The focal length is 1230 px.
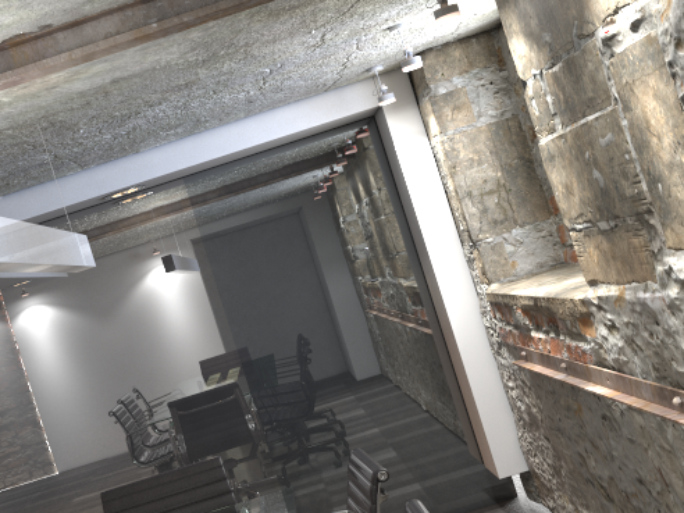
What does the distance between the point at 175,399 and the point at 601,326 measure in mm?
2887

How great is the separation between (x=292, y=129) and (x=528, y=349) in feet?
5.33

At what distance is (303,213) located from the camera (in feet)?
20.2

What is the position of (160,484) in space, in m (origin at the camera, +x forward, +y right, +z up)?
(4.49, -0.67, -0.84)

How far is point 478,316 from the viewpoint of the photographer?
5812 millimetres

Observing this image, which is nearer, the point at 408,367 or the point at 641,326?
the point at 641,326

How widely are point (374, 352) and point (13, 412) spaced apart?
72.5 inches

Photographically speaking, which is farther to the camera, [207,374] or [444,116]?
[207,374]

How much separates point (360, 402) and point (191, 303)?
38.4 inches

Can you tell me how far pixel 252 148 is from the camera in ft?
19.1

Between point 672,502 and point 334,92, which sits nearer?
point 672,502

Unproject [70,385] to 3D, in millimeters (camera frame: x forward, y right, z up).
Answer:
(6088, -1365, -651)

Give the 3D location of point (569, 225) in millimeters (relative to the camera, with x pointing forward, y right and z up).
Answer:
(3801, 673, 90)

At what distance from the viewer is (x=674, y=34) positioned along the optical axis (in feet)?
8.25

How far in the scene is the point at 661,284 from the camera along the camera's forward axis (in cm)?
312

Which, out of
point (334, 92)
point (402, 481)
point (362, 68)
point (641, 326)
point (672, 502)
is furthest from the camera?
point (402, 481)

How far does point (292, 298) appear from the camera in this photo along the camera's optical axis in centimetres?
614

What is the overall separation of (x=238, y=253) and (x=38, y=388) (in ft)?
4.00

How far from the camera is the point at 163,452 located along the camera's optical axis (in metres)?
6.11

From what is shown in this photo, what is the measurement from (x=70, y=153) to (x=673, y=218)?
2.87 metres

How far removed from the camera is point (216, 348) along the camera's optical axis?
20.1ft

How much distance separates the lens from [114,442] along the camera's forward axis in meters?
6.10

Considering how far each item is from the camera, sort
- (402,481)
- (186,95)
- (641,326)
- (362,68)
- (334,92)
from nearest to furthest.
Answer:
(641,326) → (186,95) → (362,68) → (334,92) → (402,481)
